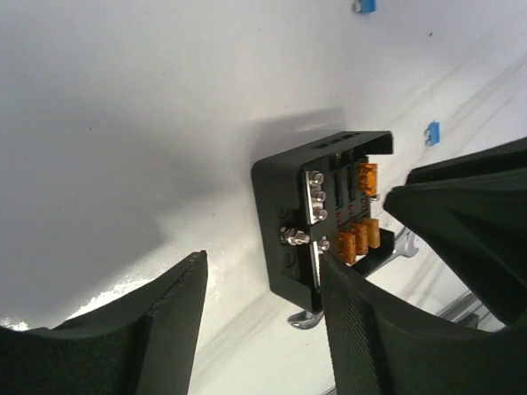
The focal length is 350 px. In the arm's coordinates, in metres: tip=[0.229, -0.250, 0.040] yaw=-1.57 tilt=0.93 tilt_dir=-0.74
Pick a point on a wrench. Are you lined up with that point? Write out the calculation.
Wrench: pixel (303, 321)
Spot straight below the gripper: (206, 238)
Offset right in the picture ~ 0.070 m
Offset up in the picture ~ -0.073 m
Picture right, in the arm's axes = (cos(yaw), sin(yaw)) = (cos(-1.57), sin(-1.57)) = (0.001, -1.000)
Picture up, in the arm's axes = (-sin(yaw), cos(yaw)) = (1.000, 0.001)
Move = offset right * picture right + offset up * picture up = 0.070 * (0.001, -1.000) + (-0.073) * (1.000, 0.001) = (-0.073, -0.070) m
New position = tip + move = (0.229, -0.250) + (-0.073, -0.070) = (0.156, -0.320) m
Distance to move = sqrt((-0.073)**2 + (-0.070)**2) = 0.101 m
Lined up (within 0.02 m)? 0.101 >= 0.02, so no
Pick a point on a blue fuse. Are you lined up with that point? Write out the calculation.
Blue fuse: pixel (433, 132)
Spot straight below the gripper: (206, 238)
Offset right in the picture ~ 0.239 m
Offset up in the picture ~ 0.049 m
Picture right, in the arm's axes = (cos(yaw), sin(yaw)) = (cos(-1.57), sin(-1.57)) = (0.001, -1.000)
Picture up, in the arm's axes = (-sin(yaw), cos(yaw)) = (1.000, 0.001)
Move = offset right * picture right + offset up * picture up = 0.239 * (0.001, -1.000) + 0.049 * (1.000, 0.001) = (0.049, -0.239) m
New position = tip + move = (0.229, -0.250) + (0.049, -0.239) = (0.278, -0.489) m
Distance to move = sqrt(0.049**2 + (-0.239)**2) = 0.244 m
Lined up (within 0.02 m)? 0.244 >= 0.02, so no
